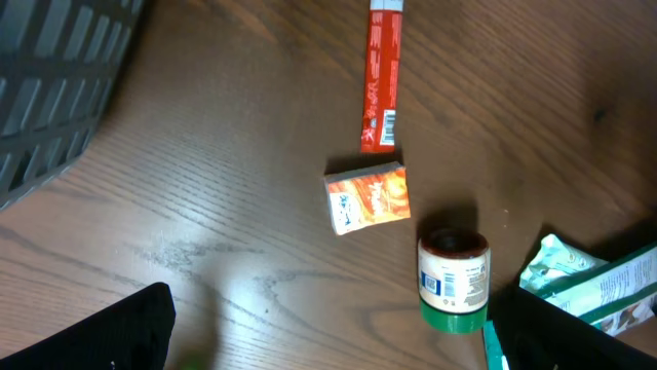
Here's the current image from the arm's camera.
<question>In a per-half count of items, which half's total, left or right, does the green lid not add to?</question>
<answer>left</answer>
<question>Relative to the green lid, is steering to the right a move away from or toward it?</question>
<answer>toward</answer>
